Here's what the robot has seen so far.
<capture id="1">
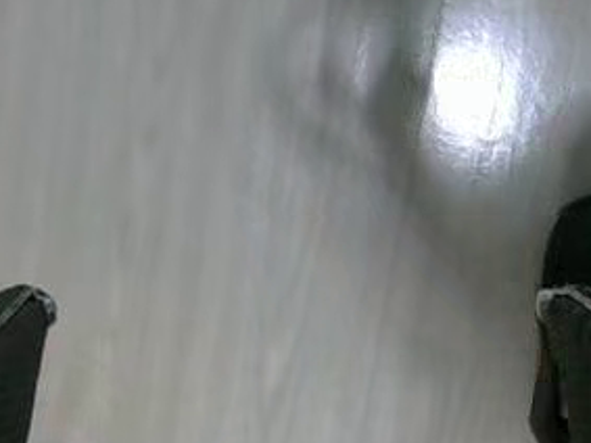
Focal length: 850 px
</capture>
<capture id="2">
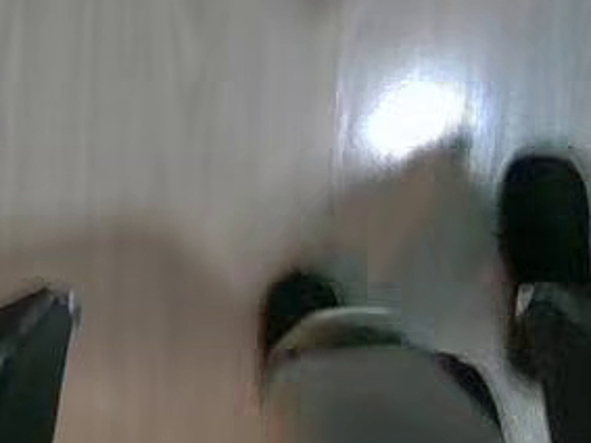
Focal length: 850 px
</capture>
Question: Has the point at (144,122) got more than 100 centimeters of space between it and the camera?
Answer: No

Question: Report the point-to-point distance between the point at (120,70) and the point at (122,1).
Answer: Estimated: 5.3 centimeters.

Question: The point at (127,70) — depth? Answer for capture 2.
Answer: About 64.6 centimeters from the camera.

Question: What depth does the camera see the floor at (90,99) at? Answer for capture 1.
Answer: Close to 71.4 centimeters.

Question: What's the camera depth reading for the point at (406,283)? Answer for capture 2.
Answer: Around 65.9 centimeters.

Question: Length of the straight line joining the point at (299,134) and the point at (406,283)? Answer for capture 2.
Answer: About 13.9 centimeters.

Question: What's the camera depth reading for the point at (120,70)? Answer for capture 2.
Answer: Estimated at 64.6 centimeters.

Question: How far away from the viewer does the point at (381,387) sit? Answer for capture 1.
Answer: Close to 72.8 centimeters.

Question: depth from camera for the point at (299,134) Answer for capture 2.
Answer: 65.0 centimeters.

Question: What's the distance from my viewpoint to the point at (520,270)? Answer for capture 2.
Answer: Looks like 64.0 centimeters.

